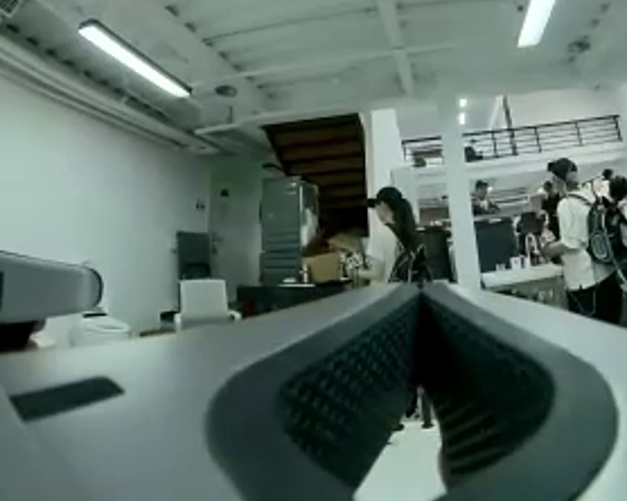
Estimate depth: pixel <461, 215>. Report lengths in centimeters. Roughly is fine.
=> Depth: 301 cm.
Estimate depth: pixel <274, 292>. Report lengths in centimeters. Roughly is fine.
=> Depth: 335 cm.
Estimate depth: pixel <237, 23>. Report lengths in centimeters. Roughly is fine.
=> Depth: 235 cm.
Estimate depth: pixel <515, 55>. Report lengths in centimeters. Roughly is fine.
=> Depth: 252 cm.
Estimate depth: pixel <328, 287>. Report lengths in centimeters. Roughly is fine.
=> Depth: 319 cm.
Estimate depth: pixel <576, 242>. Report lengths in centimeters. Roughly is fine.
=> Depth: 175 cm.
